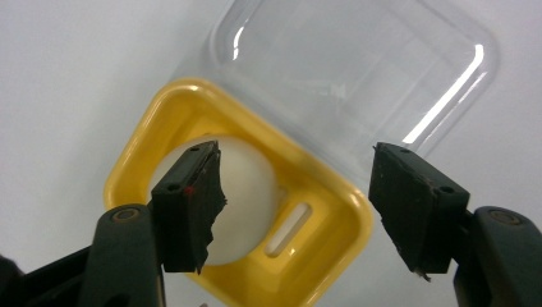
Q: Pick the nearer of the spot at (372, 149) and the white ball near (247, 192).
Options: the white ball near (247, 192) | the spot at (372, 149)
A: the white ball near (247, 192)
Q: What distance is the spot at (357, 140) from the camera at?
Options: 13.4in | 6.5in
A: 6.5in
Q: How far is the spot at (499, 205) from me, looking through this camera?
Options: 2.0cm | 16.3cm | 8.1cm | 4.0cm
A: 16.3cm
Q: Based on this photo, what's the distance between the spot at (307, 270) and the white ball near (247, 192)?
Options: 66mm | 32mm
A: 66mm
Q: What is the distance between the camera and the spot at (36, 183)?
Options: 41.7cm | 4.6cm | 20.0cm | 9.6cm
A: 20.0cm
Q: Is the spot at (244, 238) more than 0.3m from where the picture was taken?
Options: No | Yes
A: No
